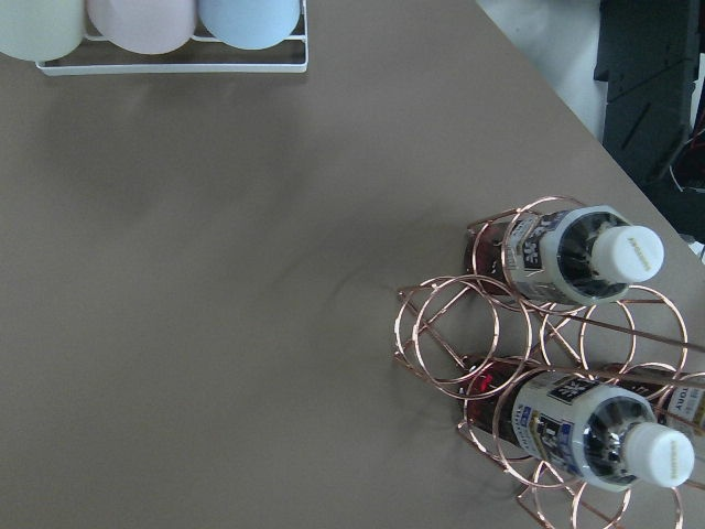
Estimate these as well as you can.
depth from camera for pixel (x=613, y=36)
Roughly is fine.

Close to 59 cm.

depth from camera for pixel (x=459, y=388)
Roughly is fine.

Close to 47 cm.

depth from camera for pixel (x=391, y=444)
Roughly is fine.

Close to 46 cm.

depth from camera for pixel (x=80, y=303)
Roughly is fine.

Close to 43 cm.

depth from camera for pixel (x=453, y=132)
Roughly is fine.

Close to 48 cm.

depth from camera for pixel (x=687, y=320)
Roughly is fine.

Close to 51 cm.

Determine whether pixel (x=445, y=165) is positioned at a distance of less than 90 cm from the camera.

yes

